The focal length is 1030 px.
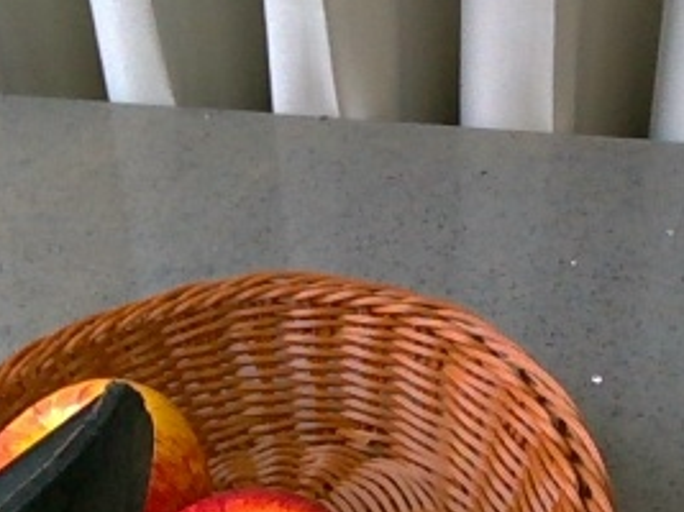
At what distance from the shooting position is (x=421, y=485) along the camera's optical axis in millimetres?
394

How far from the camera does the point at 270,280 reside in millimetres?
424

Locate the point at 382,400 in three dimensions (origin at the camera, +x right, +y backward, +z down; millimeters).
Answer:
(17, -412, 57)

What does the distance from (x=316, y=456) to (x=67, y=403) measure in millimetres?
106

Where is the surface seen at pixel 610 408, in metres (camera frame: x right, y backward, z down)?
(0.120, -0.449, 0.068)

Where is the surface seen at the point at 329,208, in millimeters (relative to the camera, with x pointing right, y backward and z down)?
(-6, -604, -28)

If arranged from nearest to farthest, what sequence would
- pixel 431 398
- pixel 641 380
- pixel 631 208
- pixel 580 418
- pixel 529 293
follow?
pixel 580 418, pixel 431 398, pixel 641 380, pixel 529 293, pixel 631 208

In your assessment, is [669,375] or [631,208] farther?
[631,208]

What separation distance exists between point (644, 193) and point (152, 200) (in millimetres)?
295

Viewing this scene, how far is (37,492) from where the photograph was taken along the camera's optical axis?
85mm

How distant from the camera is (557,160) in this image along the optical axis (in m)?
0.64

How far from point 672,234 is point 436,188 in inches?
5.64

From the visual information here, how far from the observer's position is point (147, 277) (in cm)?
55.7

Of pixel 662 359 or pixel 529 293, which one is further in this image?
pixel 529 293

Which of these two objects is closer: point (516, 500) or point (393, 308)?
point (516, 500)

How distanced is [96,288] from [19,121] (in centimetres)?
22.5

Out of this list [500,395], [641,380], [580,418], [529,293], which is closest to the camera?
[580,418]

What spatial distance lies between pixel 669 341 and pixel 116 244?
30.4 centimetres

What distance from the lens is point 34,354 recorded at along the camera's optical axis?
394 millimetres

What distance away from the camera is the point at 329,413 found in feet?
1.39

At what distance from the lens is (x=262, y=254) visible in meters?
0.57

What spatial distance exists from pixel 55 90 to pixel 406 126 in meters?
0.27

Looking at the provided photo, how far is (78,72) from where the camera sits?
2.514 ft
